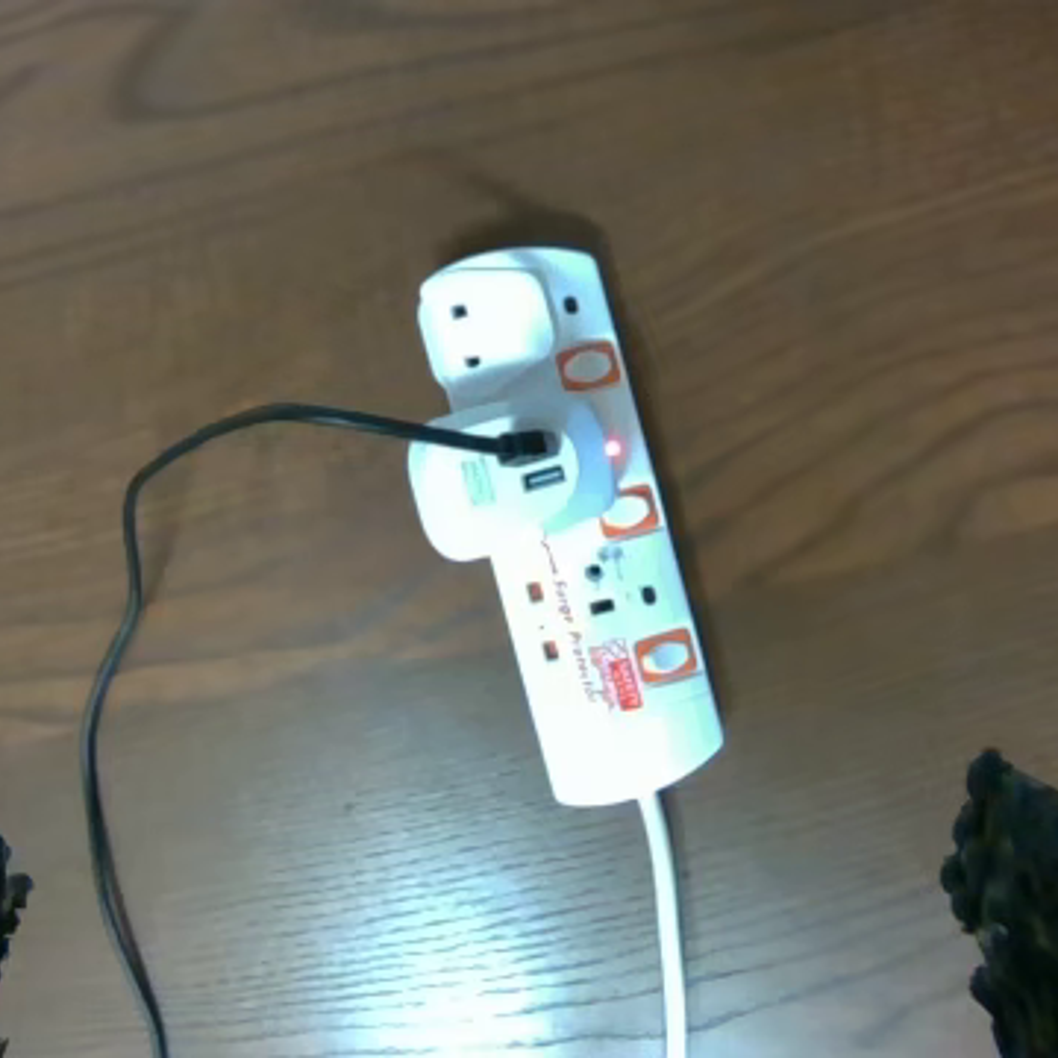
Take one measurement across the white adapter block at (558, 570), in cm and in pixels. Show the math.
True size: about 20.7 cm
Edges: (473, 257), (622, 801)
Size in the image = sqrt((622 - 473)^2 + (801 - 257)^2) = 564 px
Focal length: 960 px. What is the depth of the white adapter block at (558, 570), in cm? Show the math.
Distance = focal length * true size / size in the image = 960 * 20.7 / 564 = 35.2 cm
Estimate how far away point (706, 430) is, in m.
0.364
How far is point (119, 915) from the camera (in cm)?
42.2
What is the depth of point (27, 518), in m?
0.423
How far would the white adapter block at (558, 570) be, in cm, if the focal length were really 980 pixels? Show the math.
Distance = focal length * true size / size in the image = 980 * 20.7 / 564 = 36.0 cm
